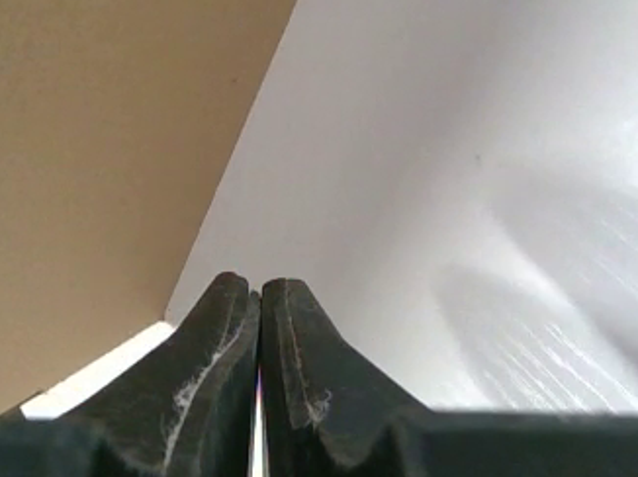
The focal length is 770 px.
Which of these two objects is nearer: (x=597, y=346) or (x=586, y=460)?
(x=586, y=460)

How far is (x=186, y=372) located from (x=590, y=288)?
0.330 feet

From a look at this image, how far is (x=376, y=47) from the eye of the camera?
0.646ft

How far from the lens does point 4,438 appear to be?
3.2cm

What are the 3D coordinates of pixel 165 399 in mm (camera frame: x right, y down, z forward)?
(-17, 17, 83)

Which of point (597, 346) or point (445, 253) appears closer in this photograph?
point (597, 346)

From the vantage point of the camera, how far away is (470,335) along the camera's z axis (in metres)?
0.188

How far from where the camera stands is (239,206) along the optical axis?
251 millimetres

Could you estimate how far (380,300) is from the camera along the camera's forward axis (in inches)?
8.20

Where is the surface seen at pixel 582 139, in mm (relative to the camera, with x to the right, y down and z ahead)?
(53, -20, 158)

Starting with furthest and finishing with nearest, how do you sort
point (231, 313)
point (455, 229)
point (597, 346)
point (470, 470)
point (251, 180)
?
point (251, 180) → point (455, 229) → point (597, 346) → point (231, 313) → point (470, 470)

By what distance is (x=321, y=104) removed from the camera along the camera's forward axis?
0.215m

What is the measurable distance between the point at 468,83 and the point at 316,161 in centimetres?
5.8

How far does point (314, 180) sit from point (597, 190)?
0.287ft

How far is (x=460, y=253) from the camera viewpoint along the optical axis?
0.610 ft

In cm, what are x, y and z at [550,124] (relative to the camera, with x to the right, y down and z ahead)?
(4.9, -2.4, 16.3)

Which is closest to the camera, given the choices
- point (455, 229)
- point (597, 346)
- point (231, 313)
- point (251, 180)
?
point (231, 313)

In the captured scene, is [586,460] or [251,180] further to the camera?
[251,180]

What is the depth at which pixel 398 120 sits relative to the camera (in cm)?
19.5

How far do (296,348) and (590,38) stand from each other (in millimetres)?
95

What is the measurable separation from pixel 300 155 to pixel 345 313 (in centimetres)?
4.8

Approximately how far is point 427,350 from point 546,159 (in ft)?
0.198

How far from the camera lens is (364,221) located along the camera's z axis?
20.9 centimetres
